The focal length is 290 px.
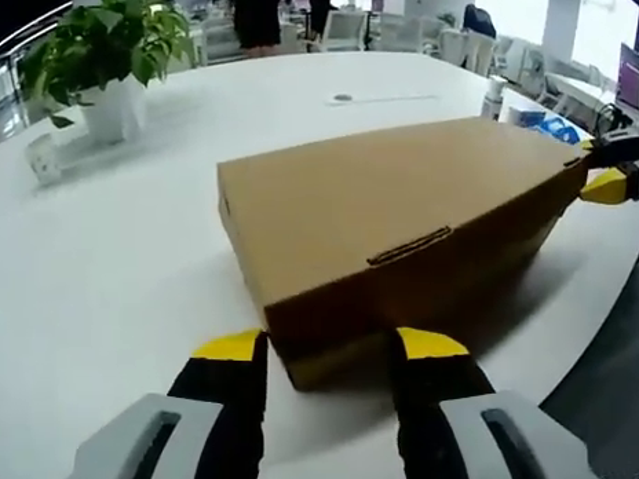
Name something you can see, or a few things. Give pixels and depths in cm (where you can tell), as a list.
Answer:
- shoe box (431, 291): 12.5 cm
- table (59, 291)

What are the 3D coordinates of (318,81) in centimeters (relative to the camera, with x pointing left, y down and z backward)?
(0.5, -39.6, -66.0)

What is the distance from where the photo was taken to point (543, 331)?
19.5cm

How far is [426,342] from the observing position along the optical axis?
9.8 cm

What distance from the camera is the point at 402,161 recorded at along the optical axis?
155mm

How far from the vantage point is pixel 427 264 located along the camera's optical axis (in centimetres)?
10.8

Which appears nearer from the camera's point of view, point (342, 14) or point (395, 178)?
point (395, 178)

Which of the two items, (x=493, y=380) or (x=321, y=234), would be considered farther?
(x=493, y=380)

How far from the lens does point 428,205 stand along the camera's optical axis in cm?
11.8

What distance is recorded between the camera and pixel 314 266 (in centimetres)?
10.1

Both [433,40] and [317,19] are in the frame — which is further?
[433,40]

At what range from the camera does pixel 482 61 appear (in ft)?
10.224

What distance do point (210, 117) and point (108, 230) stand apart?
321mm

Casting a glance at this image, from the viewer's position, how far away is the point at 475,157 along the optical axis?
0.515 ft

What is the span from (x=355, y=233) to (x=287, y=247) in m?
0.027

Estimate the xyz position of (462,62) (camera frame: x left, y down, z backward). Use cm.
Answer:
(-208.7, -253.0, -330.2)

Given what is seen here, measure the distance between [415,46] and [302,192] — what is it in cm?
322.8

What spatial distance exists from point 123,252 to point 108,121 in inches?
13.21
